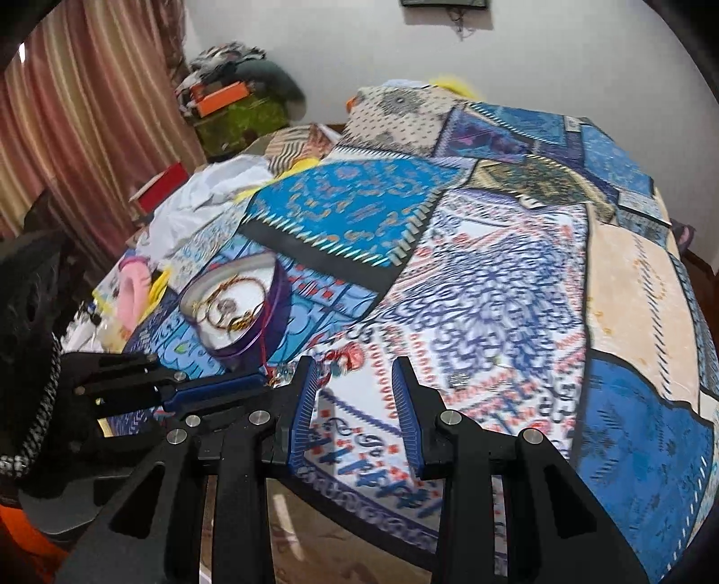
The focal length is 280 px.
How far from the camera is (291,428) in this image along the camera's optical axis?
0.075 m

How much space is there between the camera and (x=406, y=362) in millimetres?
112

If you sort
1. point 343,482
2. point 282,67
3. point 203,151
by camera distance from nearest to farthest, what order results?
point 343,482 → point 282,67 → point 203,151

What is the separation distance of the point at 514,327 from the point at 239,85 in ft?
5.351

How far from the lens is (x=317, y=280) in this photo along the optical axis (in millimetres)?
249

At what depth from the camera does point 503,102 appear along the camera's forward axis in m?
0.941

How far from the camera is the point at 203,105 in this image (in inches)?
41.70

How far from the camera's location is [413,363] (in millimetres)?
144

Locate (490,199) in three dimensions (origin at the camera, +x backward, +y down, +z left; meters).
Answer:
(-0.263, -0.107, -0.152)

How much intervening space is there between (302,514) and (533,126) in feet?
2.645

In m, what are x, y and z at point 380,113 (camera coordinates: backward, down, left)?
(-0.510, -0.401, -0.065)

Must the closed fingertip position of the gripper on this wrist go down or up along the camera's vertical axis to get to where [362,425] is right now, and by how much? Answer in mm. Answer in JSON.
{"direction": "down", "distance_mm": 25}

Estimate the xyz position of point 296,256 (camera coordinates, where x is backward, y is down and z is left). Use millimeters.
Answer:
(-272, -41, 54)

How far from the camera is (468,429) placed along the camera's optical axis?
0.227 feet

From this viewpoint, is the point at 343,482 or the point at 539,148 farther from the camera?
the point at 539,148

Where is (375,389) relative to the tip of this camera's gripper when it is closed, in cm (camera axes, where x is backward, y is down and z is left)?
(-1.0, 1.1, -1.2)

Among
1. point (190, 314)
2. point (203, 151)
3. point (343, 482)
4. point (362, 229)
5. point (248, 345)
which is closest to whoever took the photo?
point (343, 482)

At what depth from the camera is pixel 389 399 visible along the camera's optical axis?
134mm

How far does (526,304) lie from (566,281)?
0.169 feet

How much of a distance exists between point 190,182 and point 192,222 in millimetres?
240

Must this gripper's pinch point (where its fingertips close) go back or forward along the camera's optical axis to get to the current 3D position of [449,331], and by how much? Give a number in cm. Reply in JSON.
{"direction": "forward", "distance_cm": 1.9}

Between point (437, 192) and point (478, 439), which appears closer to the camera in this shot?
point (478, 439)

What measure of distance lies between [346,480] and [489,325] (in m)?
0.111

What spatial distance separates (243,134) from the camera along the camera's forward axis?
3.586 feet

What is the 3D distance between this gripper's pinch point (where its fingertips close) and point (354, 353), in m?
0.026

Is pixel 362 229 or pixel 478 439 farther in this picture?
pixel 362 229

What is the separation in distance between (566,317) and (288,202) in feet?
0.978
